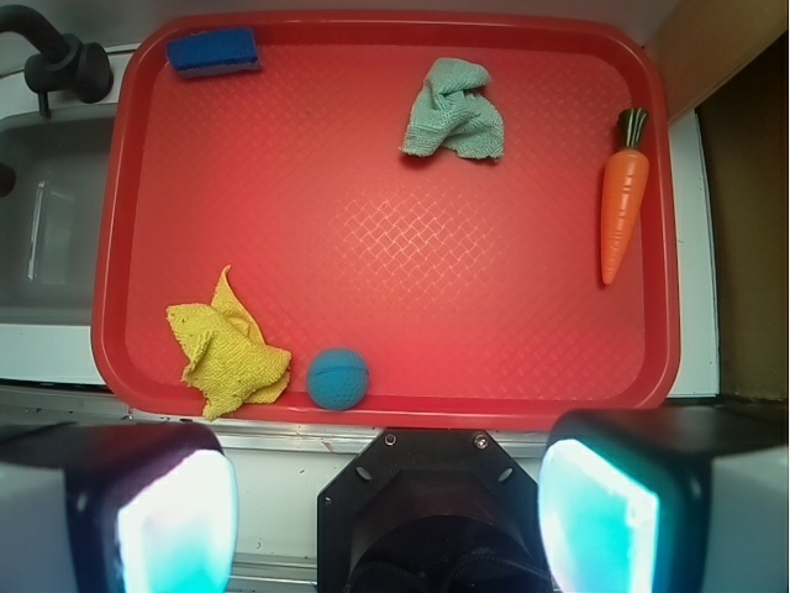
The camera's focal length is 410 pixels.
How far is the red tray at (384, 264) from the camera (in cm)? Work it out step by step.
Physical size: about 41.2 cm
Opposite edges: (105, 208), (672, 228)
Size in the image = sqrt((672 - 105)^2 + (228 - 208)^2) = 567 px
Distance from the camera = focal length * physical size / size in the image = 410 * 41.2 / 567 = 29.8 cm
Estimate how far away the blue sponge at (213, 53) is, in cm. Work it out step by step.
Physical size: about 3.4 cm
Opposite edges: (210, 31), (216, 74)
Size in the image = sqrt((216 - 210)^2 + (74 - 31)^2) = 43 px
Distance from the camera = focal length * physical size / size in the image = 410 * 3.4 / 43 = 32.4 cm
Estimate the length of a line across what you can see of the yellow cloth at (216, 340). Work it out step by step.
Physical size: about 7.9 cm
Opposite edges: (191, 304), (259, 403)
Size in the image = sqrt((259 - 191)^2 + (403 - 304)^2) = 120 px
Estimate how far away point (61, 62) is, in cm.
28.0
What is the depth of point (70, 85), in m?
0.29
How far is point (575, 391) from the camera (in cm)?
27.9
